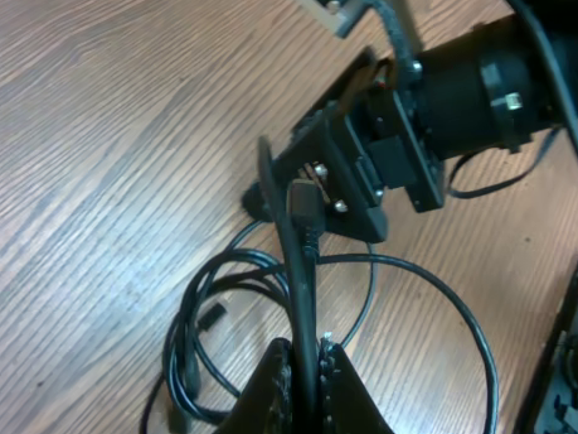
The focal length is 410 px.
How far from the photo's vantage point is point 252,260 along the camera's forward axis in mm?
377

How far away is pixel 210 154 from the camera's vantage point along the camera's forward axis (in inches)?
15.83

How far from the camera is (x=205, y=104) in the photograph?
0.416 meters

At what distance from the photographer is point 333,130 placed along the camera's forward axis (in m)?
0.173

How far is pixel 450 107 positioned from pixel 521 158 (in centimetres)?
42.5

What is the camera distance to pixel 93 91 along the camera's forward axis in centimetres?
38.6

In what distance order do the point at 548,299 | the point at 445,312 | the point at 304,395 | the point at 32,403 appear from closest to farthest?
the point at 304,395 < the point at 32,403 < the point at 445,312 < the point at 548,299

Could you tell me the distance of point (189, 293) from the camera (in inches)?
13.91

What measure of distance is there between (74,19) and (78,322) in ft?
0.928

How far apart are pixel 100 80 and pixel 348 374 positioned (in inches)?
15.70

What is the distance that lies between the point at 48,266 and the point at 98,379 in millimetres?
97

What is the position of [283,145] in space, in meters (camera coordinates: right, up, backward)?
(-0.005, 0.074, -0.429)

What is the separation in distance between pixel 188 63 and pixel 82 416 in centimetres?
32.8

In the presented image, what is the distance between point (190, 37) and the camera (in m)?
0.432

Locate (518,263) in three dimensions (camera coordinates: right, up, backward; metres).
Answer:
(0.277, -0.056, -0.477)

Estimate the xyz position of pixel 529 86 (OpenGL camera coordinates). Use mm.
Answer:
(102, 56, -167)

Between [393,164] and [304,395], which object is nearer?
[304,395]

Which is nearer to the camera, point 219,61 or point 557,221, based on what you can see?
point 219,61

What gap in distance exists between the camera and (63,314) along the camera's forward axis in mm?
329

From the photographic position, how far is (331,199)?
0.195 meters

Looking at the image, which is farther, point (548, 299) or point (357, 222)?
point (548, 299)

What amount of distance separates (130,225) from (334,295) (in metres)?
0.197

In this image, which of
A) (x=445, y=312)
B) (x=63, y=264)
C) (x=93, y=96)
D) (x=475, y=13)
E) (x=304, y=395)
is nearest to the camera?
(x=304, y=395)
